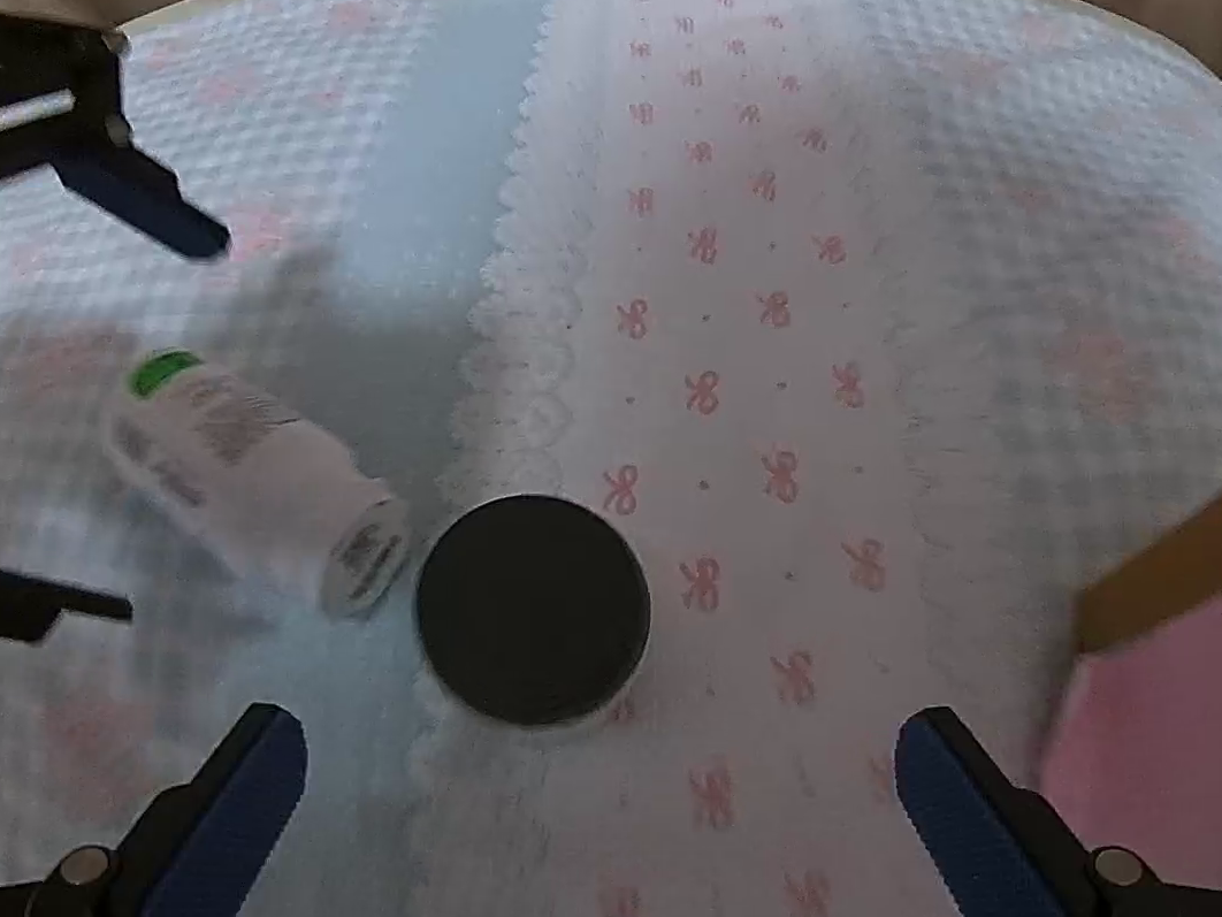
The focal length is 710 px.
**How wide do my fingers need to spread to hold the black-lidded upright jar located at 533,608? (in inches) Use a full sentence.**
The black-lidded upright jar located at 533,608 is roughly 2.1 inches across.

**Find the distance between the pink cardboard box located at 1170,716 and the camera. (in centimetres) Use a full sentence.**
Along the camera's viewing axis, the pink cardboard box located at 1170,716 is 11.6 centimetres out.

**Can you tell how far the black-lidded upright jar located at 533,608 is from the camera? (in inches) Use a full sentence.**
The range from the camera to the black-lidded upright jar located at 533,608 is 6.0 inches.

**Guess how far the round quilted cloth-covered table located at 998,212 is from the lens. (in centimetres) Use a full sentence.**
The depth of the round quilted cloth-covered table located at 998,212 is 24.4 centimetres.

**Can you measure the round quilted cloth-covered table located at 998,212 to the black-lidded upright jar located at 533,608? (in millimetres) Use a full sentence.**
The 3D distance between the round quilted cloth-covered table located at 998,212 and the black-lidded upright jar located at 533,608 comes to 253 millimetres.

